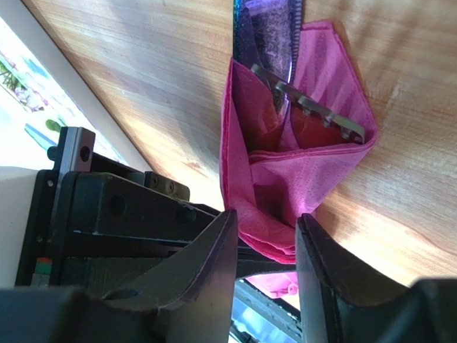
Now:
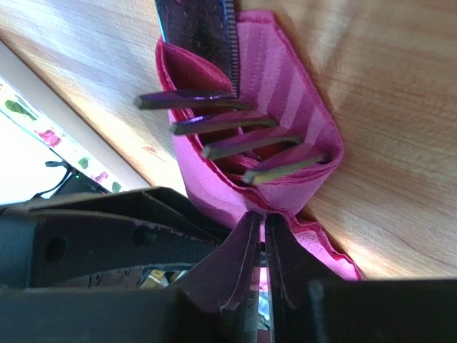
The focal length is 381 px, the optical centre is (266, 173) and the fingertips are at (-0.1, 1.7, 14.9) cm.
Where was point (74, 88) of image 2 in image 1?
[134, 108]
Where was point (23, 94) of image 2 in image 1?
[81, 110]
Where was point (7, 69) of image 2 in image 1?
[72, 88]
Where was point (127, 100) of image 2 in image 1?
[188, 119]
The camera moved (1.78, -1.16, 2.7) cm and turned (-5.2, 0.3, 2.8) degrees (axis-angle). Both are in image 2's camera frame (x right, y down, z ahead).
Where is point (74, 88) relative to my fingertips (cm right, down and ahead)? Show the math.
Match in image 1: (134, 108)
Lens distortion: small
Without the rotation = (134, 108) rotated by (5.2, -0.3, -2.8) degrees = (125, 78)
Parallax in x = 125 − 74 = 51 px
Pixels from centre = 125 − 266 = -141 px
Depth = (focal length × move right − pixels from centre × move ahead) / parallax = (381 × 1.78 − (-141) × 2.7) / 51 = (678.18 − (-380.7)) / 51 = 1058.88 / 51 = 20.8 cm
Right of the camera = (x − centre x) × depth / focal length = (74 − 266) × 20.8 / 381 = -10.5 cm
Down from the camera = (y − centre y) × depth / focal length = (88 − 173) × 20.8 / 381 = -4.6 cm
From the fingertips = (right, down, depth) − fingertips = (-10.5, -4.6, 20.8) − (-0.1, 1.7, 14.9) = (-10.4, -6.3, 5.9) cm
Between the fingers? no
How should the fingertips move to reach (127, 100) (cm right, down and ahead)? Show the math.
Match in image 1: (188, 119)
Lens distortion: small
Without the rotation = (188, 119) rotated by (5.2, -0.3, -2.8) degrees = (181, 87)
Parallax in x = 181 − 127 = 54 px
Pixels from centre = 181 − 266 = -85 px
Depth = (focal length × move right − pixels from centre × move ahead) / parallax = (381 × 1.78 − (-85) × 2.7) / 54 = (678.18 − (-229.5)) / 54 = 907.68 / 54 = 16.8 cm
Right of the camera = (x − centre x) × depth / focal length = (127 − 266) × 16.8 / 381 = -6.1 cm
Down from the camera = (y − centre y) × depth / focal length = (100 − 173) × 16.8 / 381 = -3.2 cm
From the fingertips = (right, down, depth) − fingertips = (-6.1, -3.2, 16.8) − (-0.1, 1.7, 14.9) = (-6.0, -4.9, 1.9) cm
Between the fingers? no
